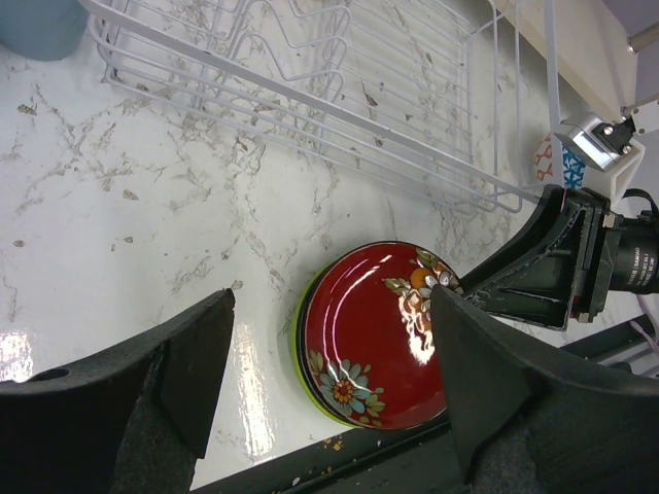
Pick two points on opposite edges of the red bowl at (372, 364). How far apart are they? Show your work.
True size ≈ 15.4 cm
Edge pixels: (365, 427), (386, 241)
Apparent size = √((386 − 365)² + (427 − 241)²) = 187 px
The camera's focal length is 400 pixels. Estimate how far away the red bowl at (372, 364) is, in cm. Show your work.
Depth = focal length × true size ÷ apparent size = 400 × 15.4 ÷ 187 = 32.9 cm
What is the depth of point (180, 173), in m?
0.32
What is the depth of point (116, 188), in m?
0.29
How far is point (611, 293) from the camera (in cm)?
59.9
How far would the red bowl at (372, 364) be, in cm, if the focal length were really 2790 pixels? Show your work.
Depth = focal length × true size ÷ apparent size = 2790 × 15.4 ÷ 187 = 229.8 cm
